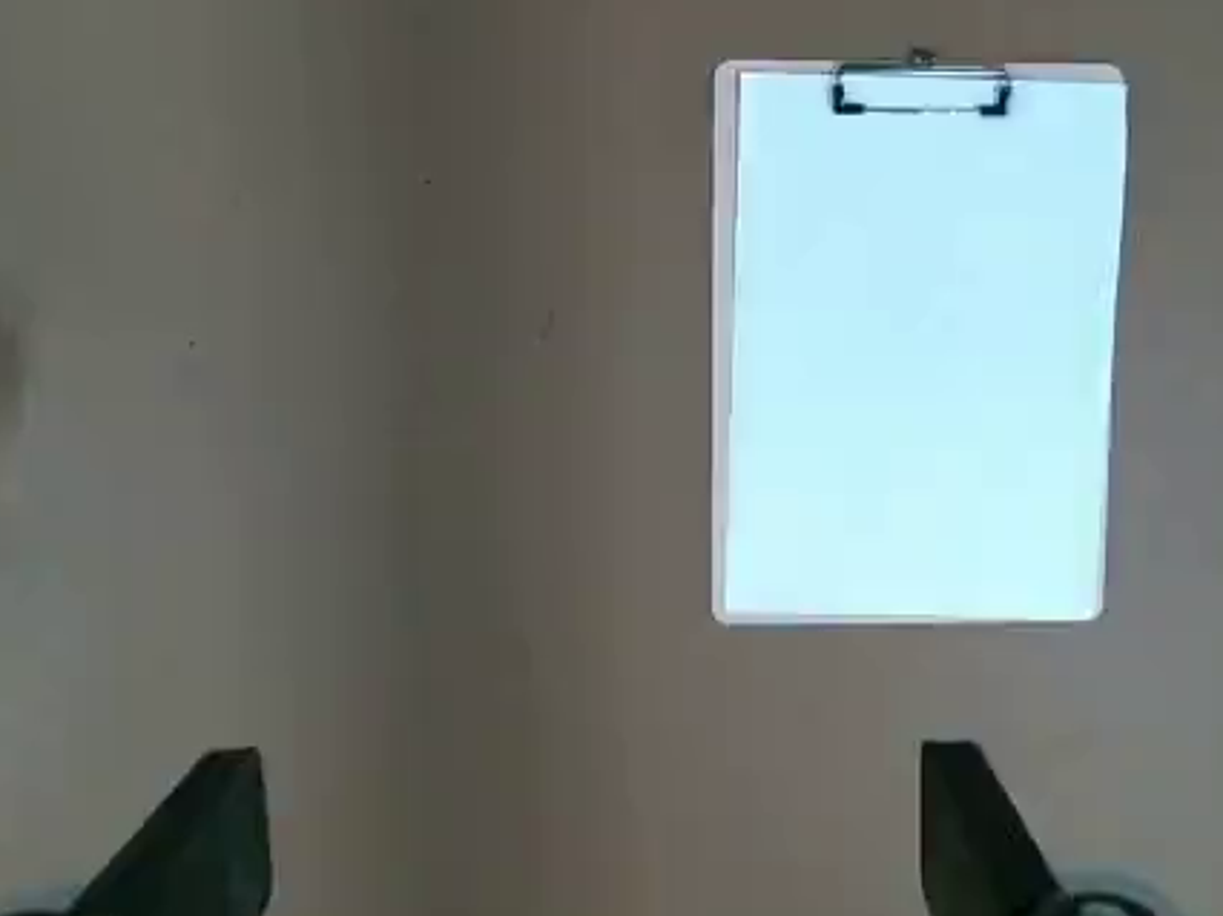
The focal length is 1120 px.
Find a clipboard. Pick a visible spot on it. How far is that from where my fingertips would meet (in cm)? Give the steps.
Where the fingertips would meet: at (603, 750), depth ≈ 15.6 cm
Clipboard: at (920, 213), depth ≈ 60.4 cm
Ahead = object depth − fingertip depth = 60.4 − 15.6 = 44.8 cm
Right of the fingertips ≈ 14.8 cm
Down from the fingertips ≈ -13.5 cm
Distance = √(ahead² + right² + down²) = √(44.8² + 14.8² + (-13.5)²) = 49.1 cm
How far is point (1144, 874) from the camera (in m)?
0.64
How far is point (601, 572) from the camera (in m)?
0.62
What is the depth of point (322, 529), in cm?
61.5
